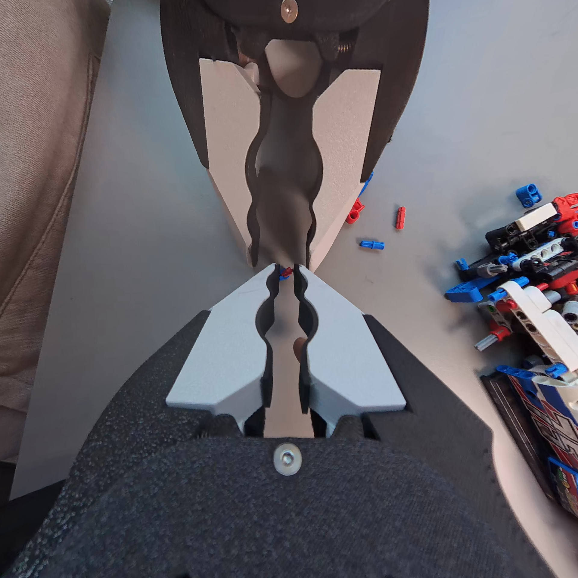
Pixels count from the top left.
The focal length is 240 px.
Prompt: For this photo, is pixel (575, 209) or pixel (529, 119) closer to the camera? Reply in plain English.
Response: It looks like pixel (575, 209) is nearer.

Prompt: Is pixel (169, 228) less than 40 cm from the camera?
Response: yes

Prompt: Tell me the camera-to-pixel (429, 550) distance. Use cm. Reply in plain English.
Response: It's about 3.9 cm away.

